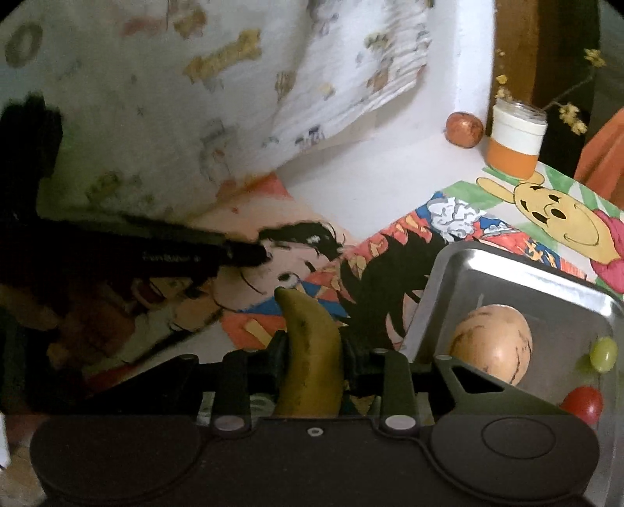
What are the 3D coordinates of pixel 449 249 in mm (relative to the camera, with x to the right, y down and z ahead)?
(110, -16, 222)

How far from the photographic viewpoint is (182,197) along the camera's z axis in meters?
0.24

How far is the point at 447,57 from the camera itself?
1.166ft

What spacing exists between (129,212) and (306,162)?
8.14 inches

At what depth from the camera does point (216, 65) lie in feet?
0.60

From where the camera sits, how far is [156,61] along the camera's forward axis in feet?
0.50

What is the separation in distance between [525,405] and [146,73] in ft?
0.89

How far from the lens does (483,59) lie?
0.34m

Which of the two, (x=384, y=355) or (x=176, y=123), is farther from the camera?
(x=176, y=123)

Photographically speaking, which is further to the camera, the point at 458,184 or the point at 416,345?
the point at 458,184

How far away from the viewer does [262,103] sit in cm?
22.9

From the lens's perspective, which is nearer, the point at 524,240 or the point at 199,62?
the point at 199,62

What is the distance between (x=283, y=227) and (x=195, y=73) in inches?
6.40

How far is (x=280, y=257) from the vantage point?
0.24 meters

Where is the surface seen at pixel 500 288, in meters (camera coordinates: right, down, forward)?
(0.148, 0.016, 0.199)

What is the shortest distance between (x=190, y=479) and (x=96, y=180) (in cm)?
23.1

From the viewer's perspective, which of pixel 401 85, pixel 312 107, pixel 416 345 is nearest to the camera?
pixel 416 345

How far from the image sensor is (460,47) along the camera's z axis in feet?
1.16

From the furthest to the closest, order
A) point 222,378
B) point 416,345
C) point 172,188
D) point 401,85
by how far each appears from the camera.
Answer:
point 401,85 → point 172,188 → point 416,345 → point 222,378

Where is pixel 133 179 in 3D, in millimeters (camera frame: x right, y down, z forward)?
(-148, -73, 196)

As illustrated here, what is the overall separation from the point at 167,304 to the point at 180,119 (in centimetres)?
15.0

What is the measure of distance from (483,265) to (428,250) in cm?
5.0

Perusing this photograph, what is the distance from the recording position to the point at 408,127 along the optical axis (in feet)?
1.30
